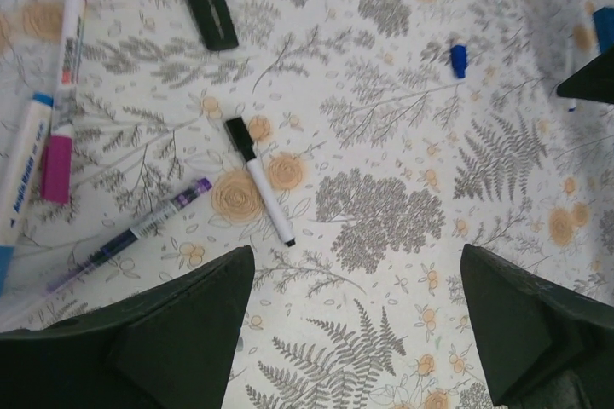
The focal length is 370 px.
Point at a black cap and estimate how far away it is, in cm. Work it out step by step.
Position in the image: (236, 127)
Edges: (232, 119), (251, 160)
Size in pixels = sqrt((251 - 232)**2 + (160 - 119)**2) = 45 px
Actual size ~ 3.2 cm
Depth = focal length * actual size / size in pixels = 370 * 3.2 / 45 = 26.3 cm
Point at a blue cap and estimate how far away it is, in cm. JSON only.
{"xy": [40, 97], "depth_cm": 21.9}
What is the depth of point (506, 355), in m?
0.103
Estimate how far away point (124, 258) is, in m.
0.239
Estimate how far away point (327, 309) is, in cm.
29.7
